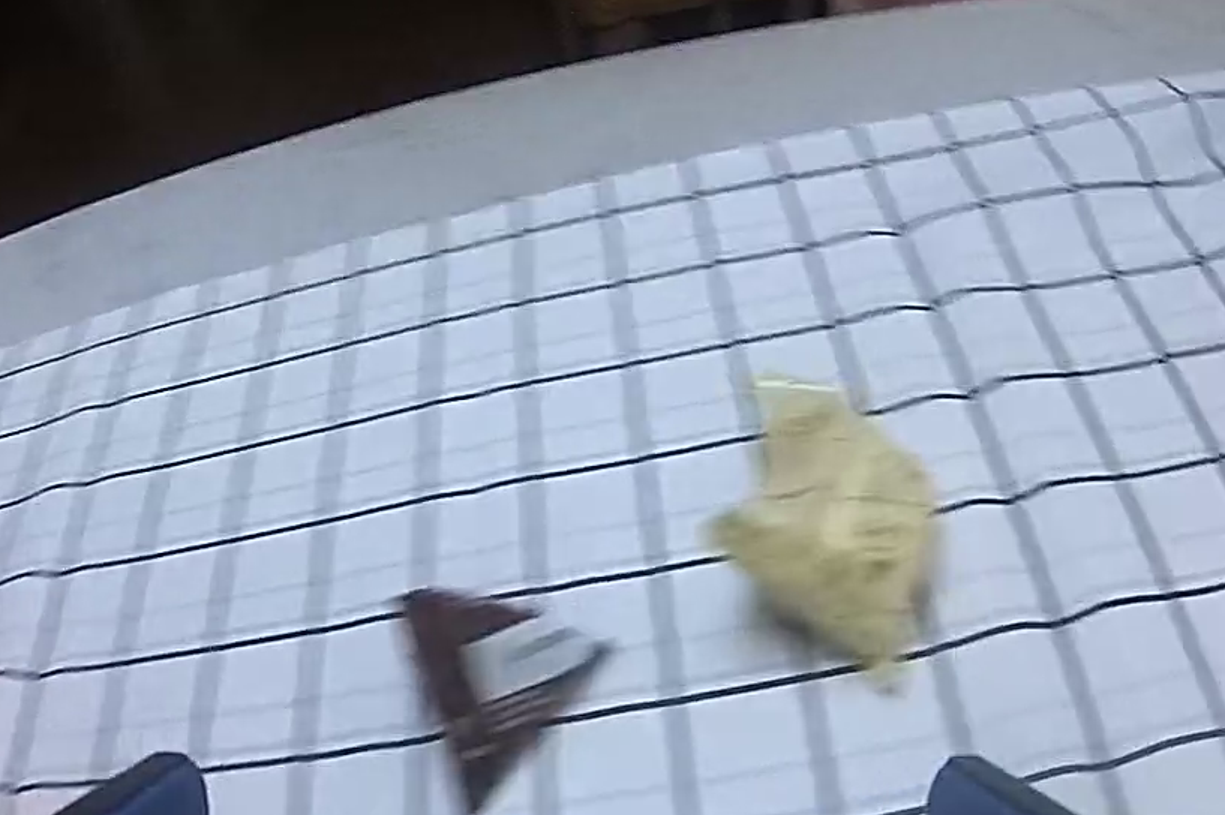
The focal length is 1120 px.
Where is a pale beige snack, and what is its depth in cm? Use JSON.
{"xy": [832, 537], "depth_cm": 28.4}
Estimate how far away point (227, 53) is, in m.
2.466
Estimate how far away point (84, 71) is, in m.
2.678
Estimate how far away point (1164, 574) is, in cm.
30.1
